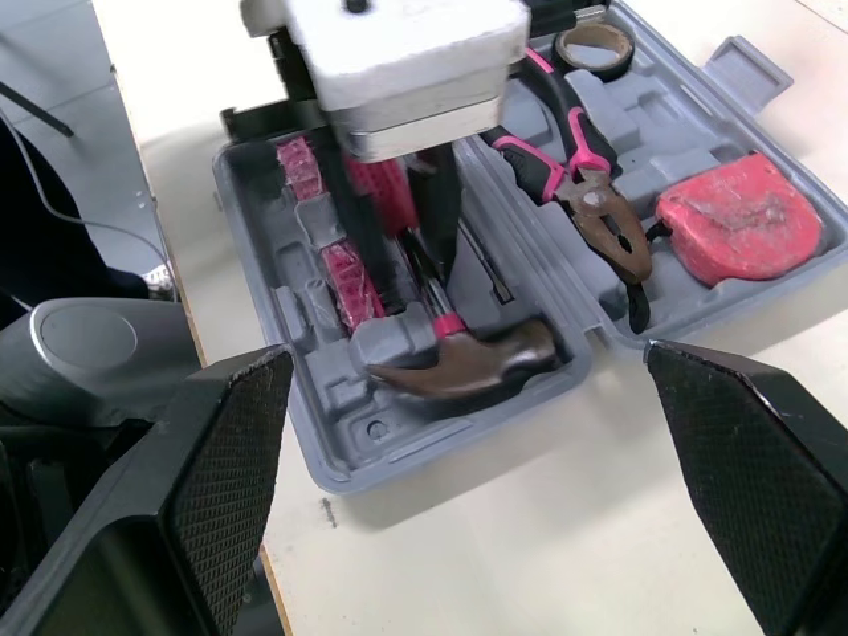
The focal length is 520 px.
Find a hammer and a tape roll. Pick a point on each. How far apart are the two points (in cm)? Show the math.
Hammer: at (472, 367), depth ≈ 21.2 cm
Tape roll: at (592, 36), depth ≈ 29.4 cm
Offset in the image plane ≈ 19.9 cm
Depth offset = 29.4 - 21.2 = 8.2 cm
Straight-line distance = sqrt(offset in the image plane^2 + depth offset^2) = sqrt(19.9^2 + 8.2^2) = 21.5 cm
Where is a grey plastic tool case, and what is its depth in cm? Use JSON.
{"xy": [676, 119], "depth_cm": 26.3}
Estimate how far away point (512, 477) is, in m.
0.20
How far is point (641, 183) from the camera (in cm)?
24.5
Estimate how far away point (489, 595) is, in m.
0.19
